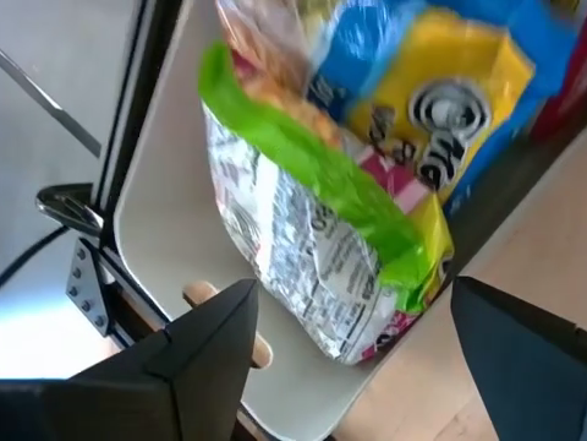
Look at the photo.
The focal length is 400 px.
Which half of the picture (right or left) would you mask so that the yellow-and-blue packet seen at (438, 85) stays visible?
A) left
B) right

A)

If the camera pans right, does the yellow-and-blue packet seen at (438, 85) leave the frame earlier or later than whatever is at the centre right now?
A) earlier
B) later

B)

